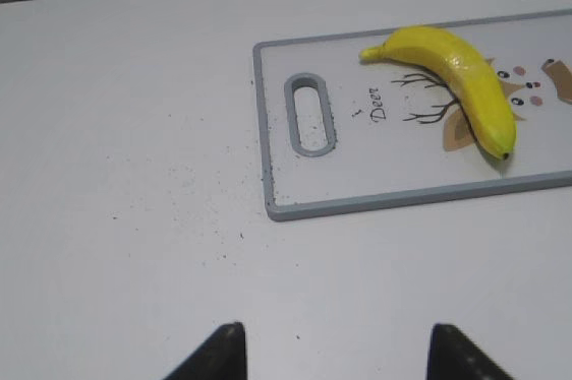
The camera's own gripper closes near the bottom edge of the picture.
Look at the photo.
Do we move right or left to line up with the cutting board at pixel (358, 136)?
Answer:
Right
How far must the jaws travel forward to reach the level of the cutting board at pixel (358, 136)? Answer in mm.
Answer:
Approximately 342 mm
